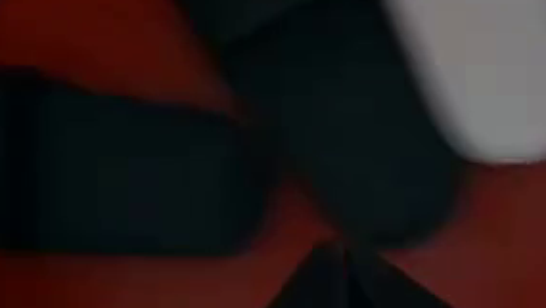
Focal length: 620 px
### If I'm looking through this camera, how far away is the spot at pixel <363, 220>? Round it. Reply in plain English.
Somewhere near 31 cm.

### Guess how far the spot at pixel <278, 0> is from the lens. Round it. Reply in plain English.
Around 31 cm.

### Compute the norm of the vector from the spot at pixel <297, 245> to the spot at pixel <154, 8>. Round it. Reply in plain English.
My estimate is 16 cm.

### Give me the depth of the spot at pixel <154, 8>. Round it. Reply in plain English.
I'd say 36 cm.

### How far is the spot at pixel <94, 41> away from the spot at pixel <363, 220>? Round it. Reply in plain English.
About 18 cm.

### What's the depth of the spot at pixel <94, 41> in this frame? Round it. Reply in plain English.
It's 36 cm away.

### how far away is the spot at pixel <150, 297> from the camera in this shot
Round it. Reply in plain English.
About 34 cm.

